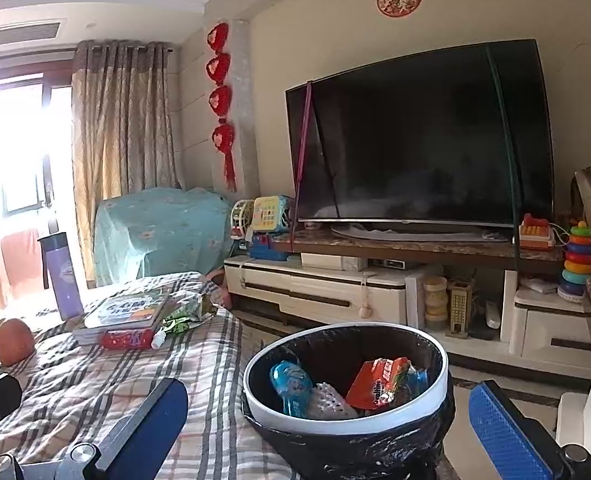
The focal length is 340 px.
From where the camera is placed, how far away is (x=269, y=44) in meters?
1.938

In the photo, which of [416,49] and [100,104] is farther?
[100,104]

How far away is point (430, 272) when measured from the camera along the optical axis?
122.0cm

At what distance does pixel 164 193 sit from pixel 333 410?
243.1 centimetres

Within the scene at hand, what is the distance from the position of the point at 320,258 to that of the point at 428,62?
3.109 ft

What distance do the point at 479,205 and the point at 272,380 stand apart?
1.069 meters

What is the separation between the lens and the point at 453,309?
110.5cm

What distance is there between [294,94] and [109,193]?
170.0 centimetres

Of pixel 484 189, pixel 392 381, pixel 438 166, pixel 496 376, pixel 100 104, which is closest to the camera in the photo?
pixel 392 381

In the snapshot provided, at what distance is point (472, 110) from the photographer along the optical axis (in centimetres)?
102.2

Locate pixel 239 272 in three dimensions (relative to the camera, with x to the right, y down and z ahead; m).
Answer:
(-0.312, 0.179, 1.861)

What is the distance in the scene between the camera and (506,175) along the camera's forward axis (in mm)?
981

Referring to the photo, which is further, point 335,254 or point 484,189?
point 335,254

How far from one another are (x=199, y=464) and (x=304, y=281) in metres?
1.291

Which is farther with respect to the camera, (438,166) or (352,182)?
(352,182)

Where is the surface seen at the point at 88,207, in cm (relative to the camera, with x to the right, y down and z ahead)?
(-157.8, -29.7, 223.6)

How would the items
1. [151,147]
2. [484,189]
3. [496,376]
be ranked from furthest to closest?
[151,147] > [484,189] > [496,376]

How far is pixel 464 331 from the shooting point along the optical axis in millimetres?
1078

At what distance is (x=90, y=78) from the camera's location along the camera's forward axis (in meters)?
2.126

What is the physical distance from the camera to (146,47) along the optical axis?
8.028 feet

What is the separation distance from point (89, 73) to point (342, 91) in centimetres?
209.8

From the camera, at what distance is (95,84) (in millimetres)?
2171

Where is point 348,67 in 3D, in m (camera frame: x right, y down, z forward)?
(0.254, -0.905, 1.584)
